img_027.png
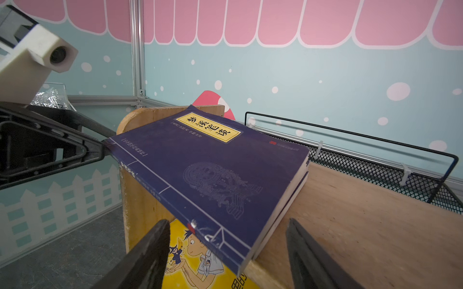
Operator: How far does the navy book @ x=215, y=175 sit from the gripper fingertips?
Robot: 2.0 inches.
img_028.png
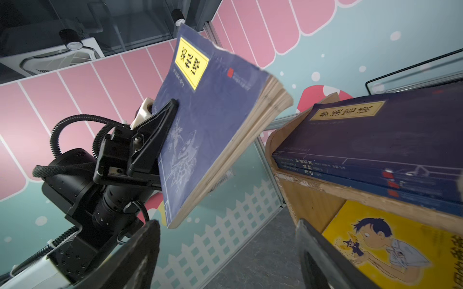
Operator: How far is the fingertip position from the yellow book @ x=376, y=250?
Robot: Something like 11.4 inches.
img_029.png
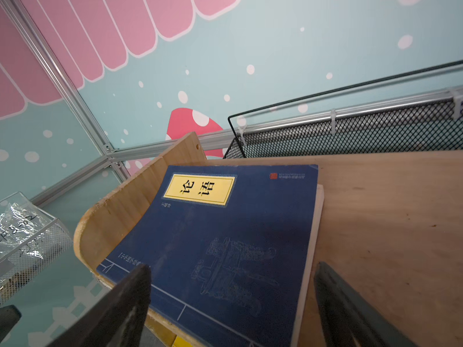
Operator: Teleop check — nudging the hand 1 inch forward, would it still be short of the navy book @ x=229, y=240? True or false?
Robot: True.
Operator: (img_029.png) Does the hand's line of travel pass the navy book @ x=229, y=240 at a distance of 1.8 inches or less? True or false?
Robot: True.
